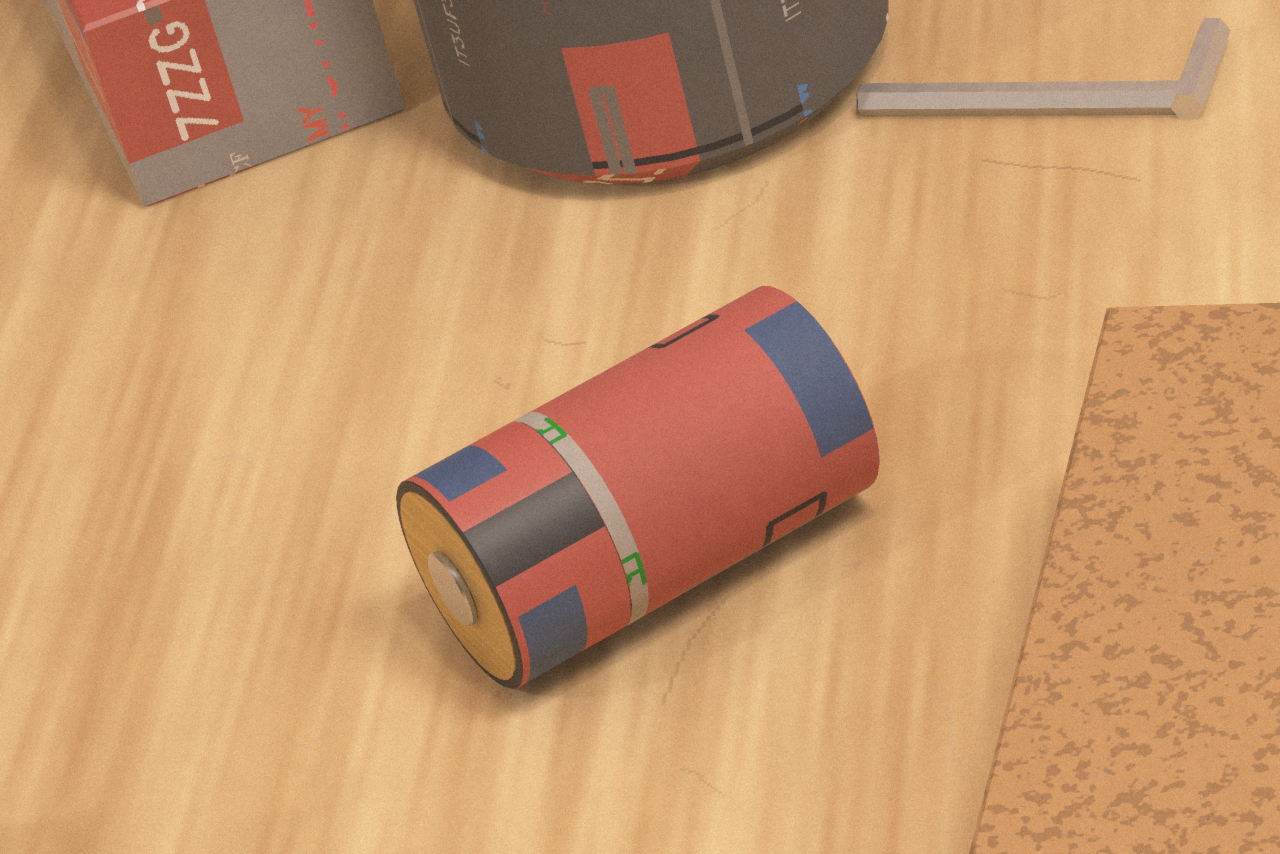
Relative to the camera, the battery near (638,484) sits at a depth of 22 in.
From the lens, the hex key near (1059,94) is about 26 in away.
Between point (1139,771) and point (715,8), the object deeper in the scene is point (715,8).
